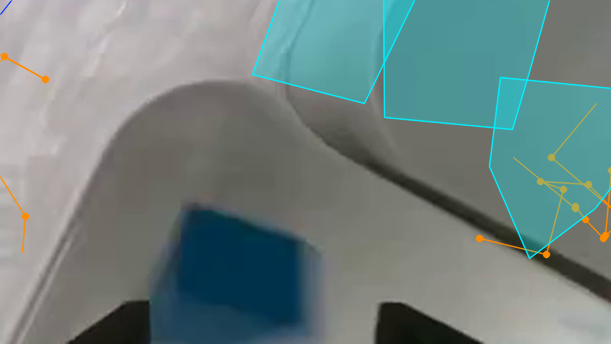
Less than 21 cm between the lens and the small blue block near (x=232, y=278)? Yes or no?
yes
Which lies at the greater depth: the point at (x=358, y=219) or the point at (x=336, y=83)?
point at (x=358, y=219)
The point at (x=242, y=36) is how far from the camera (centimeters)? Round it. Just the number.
19
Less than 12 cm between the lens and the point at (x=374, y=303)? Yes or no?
no
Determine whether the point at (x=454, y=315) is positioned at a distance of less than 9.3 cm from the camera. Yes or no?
no
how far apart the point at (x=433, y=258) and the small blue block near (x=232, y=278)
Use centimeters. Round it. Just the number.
8
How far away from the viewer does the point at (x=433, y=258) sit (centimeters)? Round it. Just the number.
22
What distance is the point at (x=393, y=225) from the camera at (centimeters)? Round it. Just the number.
21
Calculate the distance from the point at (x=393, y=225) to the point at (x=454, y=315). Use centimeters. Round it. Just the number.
4
